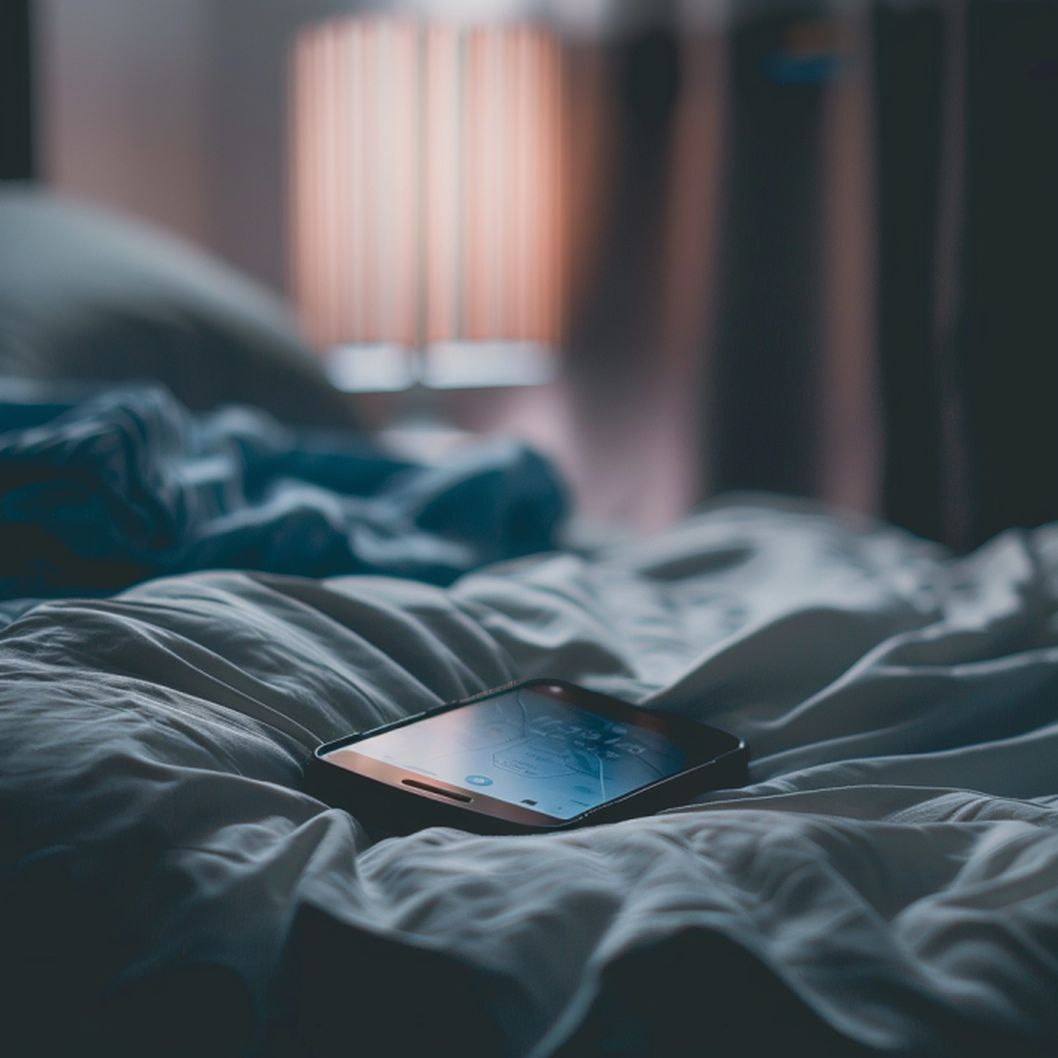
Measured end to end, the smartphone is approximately 5.3 inches.
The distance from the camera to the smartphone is 21.9 inches.
